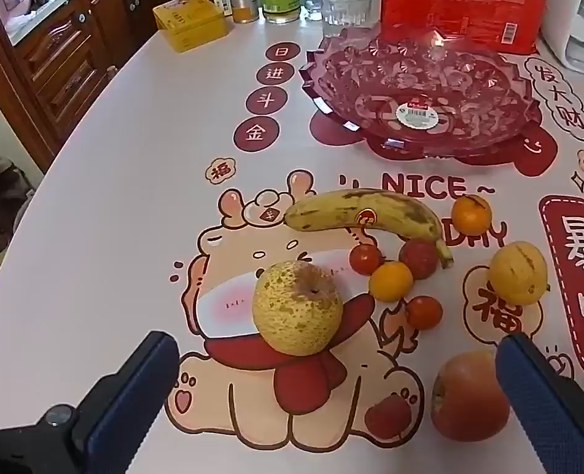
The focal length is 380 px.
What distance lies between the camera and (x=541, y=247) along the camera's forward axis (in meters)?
0.31

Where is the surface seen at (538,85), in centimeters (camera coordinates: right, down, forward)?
(37.3, -23.4, 45.4)

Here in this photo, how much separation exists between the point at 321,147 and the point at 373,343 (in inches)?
8.78

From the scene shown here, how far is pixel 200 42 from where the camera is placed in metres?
0.58

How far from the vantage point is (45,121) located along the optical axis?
107.4 centimetres

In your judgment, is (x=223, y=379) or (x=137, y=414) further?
(x=223, y=379)

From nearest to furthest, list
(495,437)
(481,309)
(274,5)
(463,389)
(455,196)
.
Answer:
(463,389) < (495,437) < (481,309) < (455,196) < (274,5)

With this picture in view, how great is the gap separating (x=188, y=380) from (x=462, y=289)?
0.793ft

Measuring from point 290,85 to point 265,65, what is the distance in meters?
0.07

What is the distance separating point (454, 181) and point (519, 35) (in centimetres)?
35.3

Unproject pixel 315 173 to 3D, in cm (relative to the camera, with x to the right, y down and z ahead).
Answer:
(2.4, -6.6, 38.7)

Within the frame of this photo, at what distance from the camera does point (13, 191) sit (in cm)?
116.3

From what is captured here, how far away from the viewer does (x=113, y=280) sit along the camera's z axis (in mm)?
341

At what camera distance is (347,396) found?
264mm

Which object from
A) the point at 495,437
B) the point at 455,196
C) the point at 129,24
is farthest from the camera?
the point at 129,24

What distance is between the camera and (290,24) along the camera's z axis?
0.59 m

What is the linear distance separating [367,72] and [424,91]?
0.08 meters

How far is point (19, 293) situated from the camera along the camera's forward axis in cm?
34.3

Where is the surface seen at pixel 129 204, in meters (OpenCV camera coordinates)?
(-0.181, -0.035, 0.393)

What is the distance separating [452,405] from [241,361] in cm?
16.3

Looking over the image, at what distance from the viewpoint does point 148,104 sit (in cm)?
49.6

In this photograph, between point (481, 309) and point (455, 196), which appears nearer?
point (481, 309)

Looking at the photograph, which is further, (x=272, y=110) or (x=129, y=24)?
(x=129, y=24)
